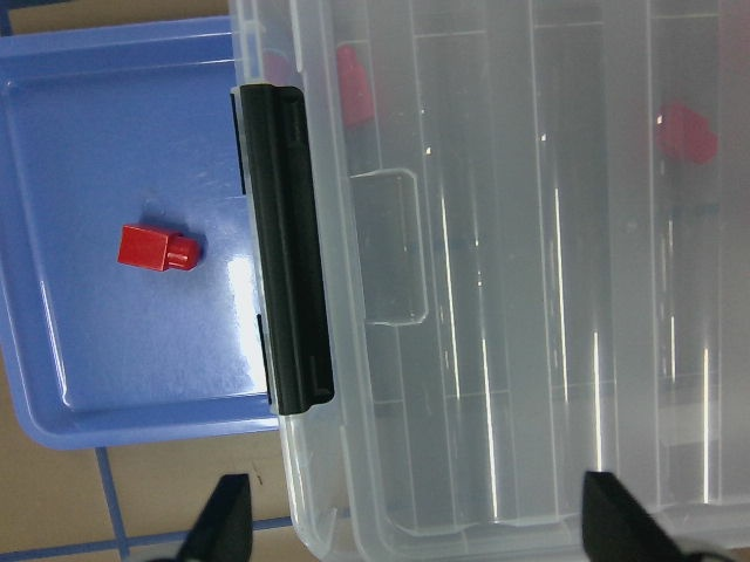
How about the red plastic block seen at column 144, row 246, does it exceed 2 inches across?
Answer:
Nope.
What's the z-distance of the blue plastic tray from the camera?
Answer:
17.6 inches.
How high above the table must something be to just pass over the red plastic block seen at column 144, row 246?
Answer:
1.3 inches.
